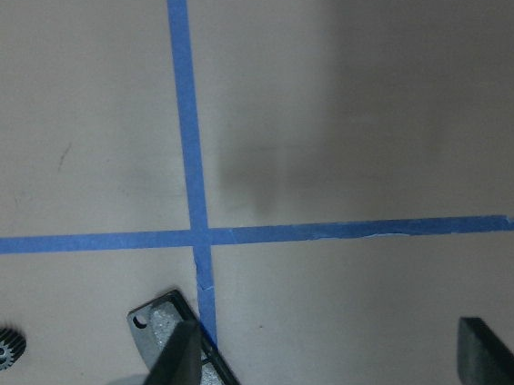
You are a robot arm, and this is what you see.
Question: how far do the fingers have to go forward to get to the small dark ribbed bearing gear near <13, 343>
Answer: 7.9 centimeters

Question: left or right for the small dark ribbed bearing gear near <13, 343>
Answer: Left

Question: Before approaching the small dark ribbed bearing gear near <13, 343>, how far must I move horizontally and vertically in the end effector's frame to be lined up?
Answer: Left 17.7 centimeters; down 5.0 centimeters

